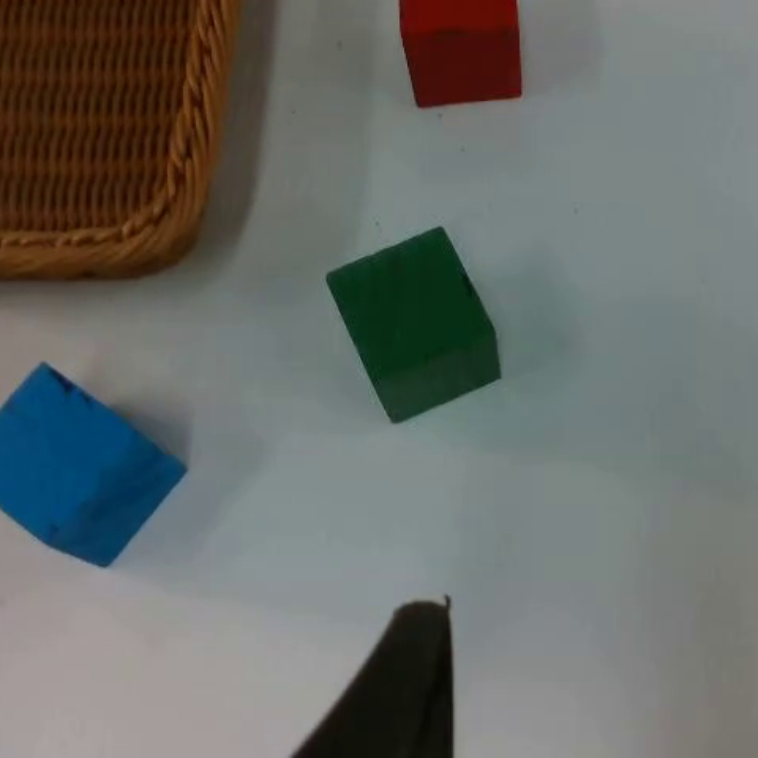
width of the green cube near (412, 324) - 4.8 cm
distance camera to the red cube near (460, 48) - 40.5 cm
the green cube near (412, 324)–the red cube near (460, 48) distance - 13.3 cm
